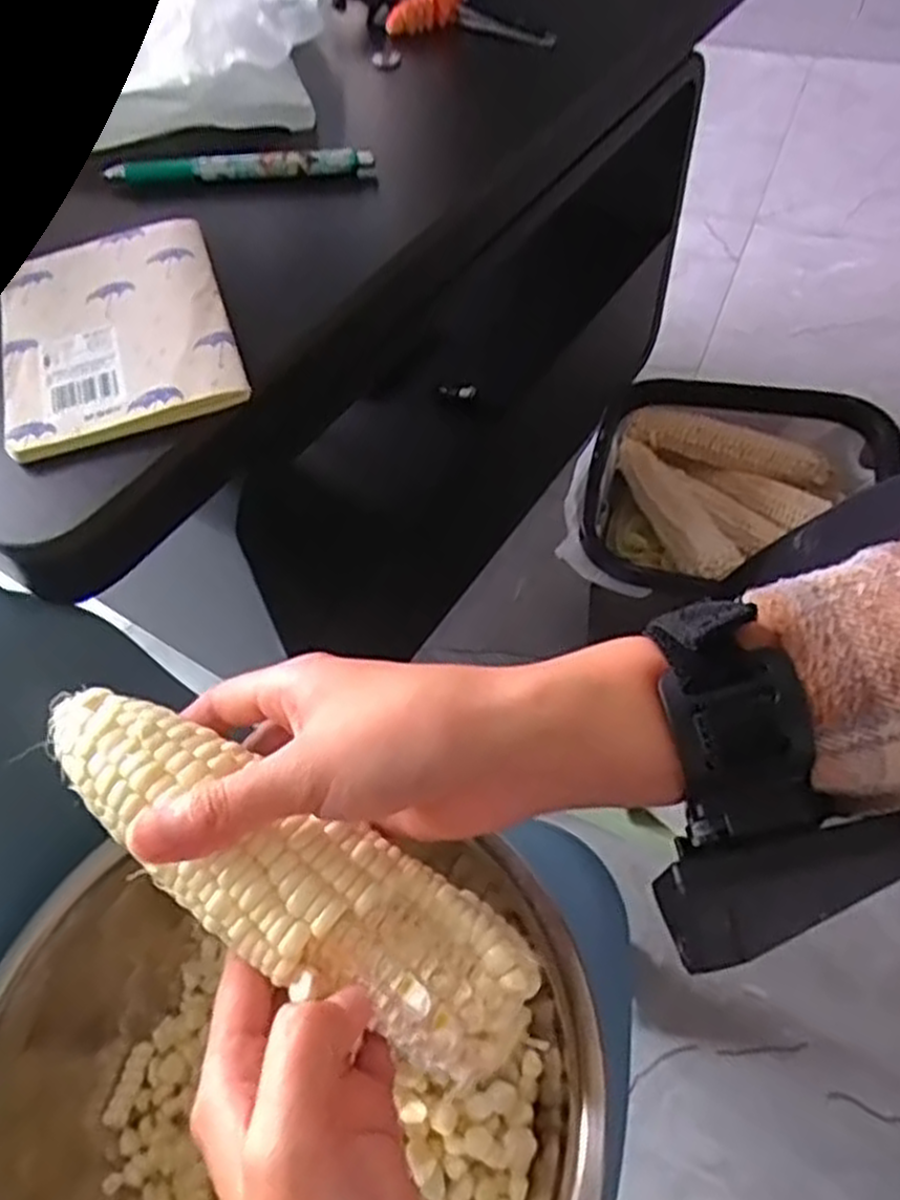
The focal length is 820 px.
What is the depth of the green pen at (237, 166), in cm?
44.5
